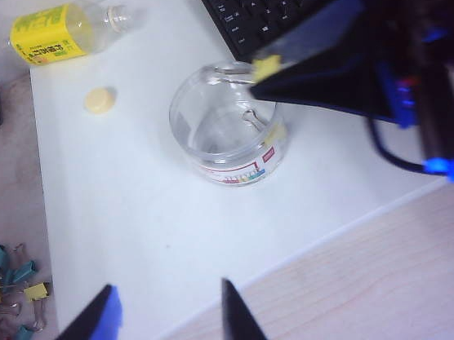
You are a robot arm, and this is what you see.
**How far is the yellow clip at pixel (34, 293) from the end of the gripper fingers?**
39.5 cm.

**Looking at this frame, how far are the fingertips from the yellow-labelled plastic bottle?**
44.7 cm.

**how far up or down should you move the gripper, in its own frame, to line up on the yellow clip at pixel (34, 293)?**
Down 27.0 cm.

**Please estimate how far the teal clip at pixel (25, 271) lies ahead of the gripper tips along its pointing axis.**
24.4 cm.

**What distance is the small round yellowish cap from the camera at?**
44.8 cm.

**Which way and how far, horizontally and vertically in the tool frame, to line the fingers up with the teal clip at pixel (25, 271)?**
Left 20.4 cm, then down 26.1 cm.

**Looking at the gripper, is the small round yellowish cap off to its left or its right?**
Left.

